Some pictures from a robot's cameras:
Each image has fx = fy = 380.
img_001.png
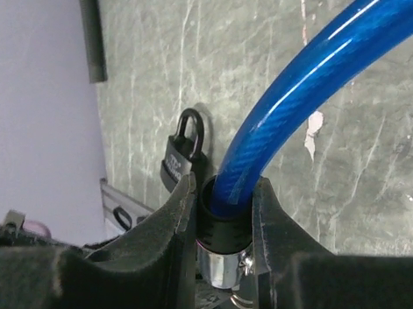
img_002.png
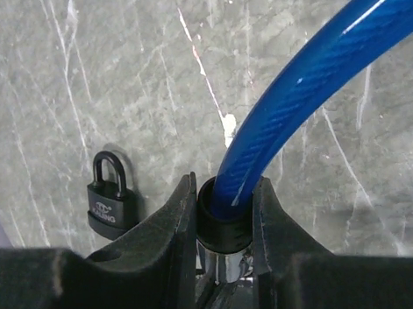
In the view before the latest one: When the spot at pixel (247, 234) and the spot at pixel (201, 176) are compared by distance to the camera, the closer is the spot at pixel (247, 234).
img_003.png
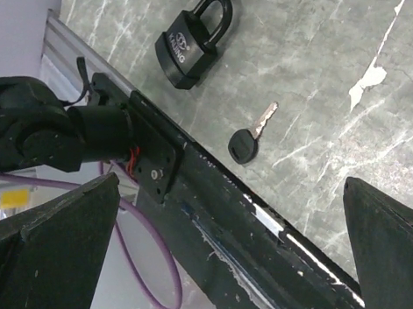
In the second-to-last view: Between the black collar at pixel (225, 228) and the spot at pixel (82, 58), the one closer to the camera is the black collar at pixel (225, 228).
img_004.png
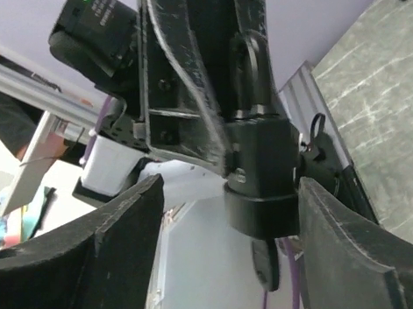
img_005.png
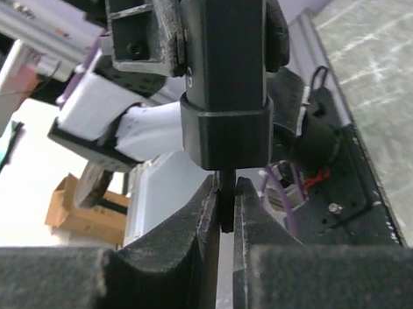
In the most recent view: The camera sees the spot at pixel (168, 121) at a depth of 46.6 centimeters.
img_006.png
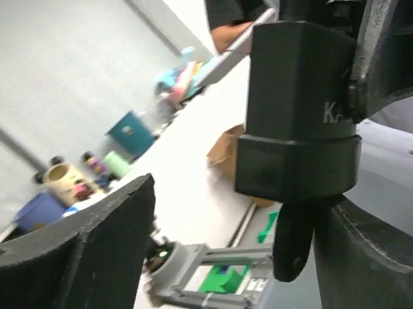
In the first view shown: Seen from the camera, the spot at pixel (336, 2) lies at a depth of 21.0 centimeters.
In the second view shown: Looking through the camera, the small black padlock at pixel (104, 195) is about 37.8 centimeters away.
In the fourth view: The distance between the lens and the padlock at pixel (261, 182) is 15.3 centimeters.
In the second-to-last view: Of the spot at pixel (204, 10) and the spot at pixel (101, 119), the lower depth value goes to the spot at pixel (204, 10).
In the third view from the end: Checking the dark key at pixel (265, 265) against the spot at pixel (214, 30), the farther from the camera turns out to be the spot at pixel (214, 30).
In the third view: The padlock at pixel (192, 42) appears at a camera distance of 32.7 centimeters.
